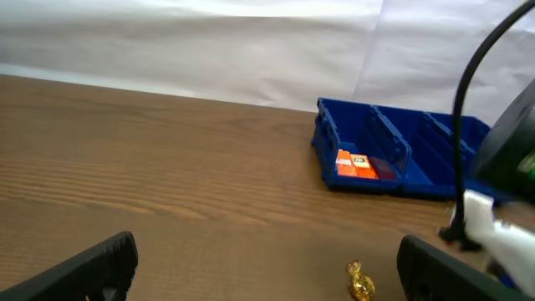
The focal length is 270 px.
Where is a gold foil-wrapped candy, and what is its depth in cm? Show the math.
Pixel: (361, 283)
Edge pixels: (348, 287), (369, 277)
Span in pixels = sqrt((369 - 348)^2 + (287 - 277)^2) = 23 px
Physical span ≈ 2.2 cm
Distance = focal length * physical span / span in pixels = 270 * 2.2 / 23 = 25.8 cm
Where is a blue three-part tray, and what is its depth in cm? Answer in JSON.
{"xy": [399, 136], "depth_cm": 37.5}
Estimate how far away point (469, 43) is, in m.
0.53
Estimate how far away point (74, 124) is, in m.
0.46
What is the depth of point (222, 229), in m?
0.31
